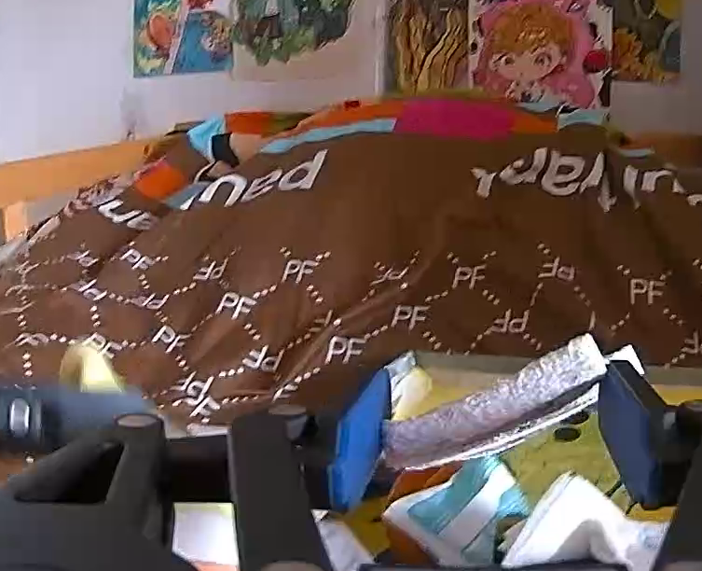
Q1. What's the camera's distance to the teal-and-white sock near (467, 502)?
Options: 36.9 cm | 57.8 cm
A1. 36.9 cm

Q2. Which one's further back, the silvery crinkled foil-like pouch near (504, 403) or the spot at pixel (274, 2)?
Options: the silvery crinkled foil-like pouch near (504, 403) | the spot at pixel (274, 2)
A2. the spot at pixel (274, 2)

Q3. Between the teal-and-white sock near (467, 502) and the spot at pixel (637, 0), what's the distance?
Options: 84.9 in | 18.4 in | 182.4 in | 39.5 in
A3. 39.5 in

